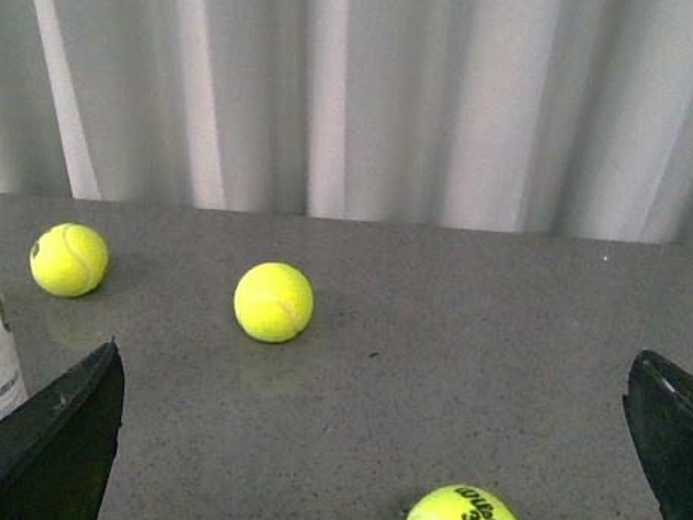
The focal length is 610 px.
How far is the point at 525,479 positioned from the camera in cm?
42.0

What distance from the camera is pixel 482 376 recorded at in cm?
50.2

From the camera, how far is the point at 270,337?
0.507 meters

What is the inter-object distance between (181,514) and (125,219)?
39.6 cm

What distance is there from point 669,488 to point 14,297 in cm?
58.9

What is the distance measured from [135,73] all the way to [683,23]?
0.561m

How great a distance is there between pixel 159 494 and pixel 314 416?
4.79 inches

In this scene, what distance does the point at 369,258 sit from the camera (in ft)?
2.106

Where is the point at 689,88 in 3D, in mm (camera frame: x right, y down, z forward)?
(338, -170, 602)

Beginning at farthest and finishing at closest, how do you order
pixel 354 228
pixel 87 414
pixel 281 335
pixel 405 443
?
pixel 354 228 → pixel 281 335 → pixel 405 443 → pixel 87 414

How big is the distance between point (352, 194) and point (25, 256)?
1.178ft

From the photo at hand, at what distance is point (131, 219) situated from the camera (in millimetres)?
686

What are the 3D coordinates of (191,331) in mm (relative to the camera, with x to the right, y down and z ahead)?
(-136, 63, 530)

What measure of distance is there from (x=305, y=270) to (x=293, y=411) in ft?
0.617

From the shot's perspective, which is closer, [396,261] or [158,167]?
[396,261]

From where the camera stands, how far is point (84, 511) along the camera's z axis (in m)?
0.087

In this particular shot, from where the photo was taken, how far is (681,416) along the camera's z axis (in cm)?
8.9

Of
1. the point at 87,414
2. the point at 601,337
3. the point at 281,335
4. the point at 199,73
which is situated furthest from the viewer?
the point at 199,73

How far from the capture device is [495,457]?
1.425 ft

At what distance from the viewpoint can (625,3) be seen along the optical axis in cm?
58.7

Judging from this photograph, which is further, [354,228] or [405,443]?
[354,228]

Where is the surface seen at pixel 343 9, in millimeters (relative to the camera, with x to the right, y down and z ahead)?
(-3, -243, 573)

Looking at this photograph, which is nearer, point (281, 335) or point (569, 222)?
point (281, 335)
